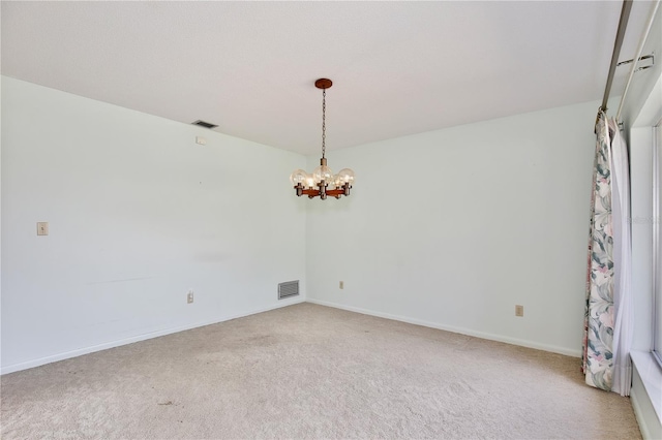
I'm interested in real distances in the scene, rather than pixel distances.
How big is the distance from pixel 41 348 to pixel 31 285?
1.85ft

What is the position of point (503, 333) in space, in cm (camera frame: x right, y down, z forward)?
(184, 121, 350)

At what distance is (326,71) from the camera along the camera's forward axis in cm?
250

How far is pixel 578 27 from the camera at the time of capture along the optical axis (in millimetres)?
1943

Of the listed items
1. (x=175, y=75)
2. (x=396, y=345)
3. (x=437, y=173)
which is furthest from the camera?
(x=437, y=173)

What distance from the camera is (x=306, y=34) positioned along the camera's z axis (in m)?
2.04

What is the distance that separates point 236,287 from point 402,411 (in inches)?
113

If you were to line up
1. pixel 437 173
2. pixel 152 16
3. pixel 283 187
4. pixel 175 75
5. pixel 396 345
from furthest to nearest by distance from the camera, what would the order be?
pixel 283 187 → pixel 437 173 → pixel 396 345 → pixel 175 75 → pixel 152 16

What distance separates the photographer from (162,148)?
145 inches

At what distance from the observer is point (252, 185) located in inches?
184

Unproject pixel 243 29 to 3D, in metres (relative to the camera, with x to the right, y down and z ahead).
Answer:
(-0.53, -1.16, 1.99)

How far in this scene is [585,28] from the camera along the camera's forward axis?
1.95 metres

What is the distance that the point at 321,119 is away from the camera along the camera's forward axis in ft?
11.8

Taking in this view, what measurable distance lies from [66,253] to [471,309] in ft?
13.6

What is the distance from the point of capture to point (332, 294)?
505 centimetres

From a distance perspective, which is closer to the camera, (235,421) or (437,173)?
(235,421)

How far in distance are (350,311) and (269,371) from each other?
217 centimetres

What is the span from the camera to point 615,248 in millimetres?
2441

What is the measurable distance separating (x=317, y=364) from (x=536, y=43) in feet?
9.60

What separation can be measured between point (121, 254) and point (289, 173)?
2.61 metres

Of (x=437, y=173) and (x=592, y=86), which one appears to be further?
(x=437, y=173)

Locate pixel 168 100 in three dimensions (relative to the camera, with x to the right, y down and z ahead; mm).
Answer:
(-1562, -1145, 3141)

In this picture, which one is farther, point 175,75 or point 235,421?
point 175,75
